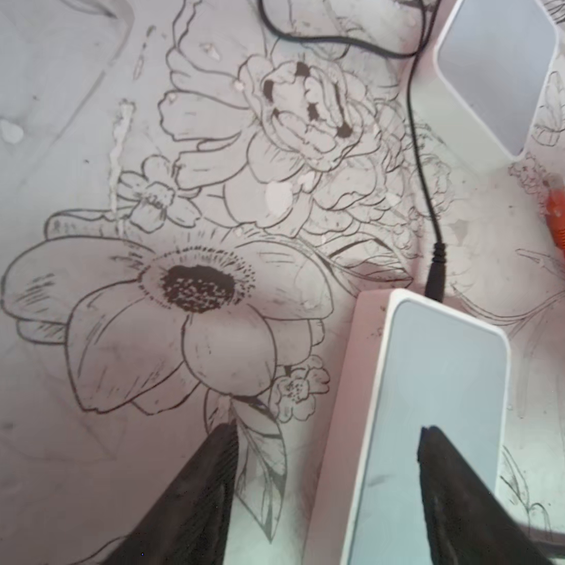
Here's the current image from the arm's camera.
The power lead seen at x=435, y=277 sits 82 millimetres from the gripper's fingertips.
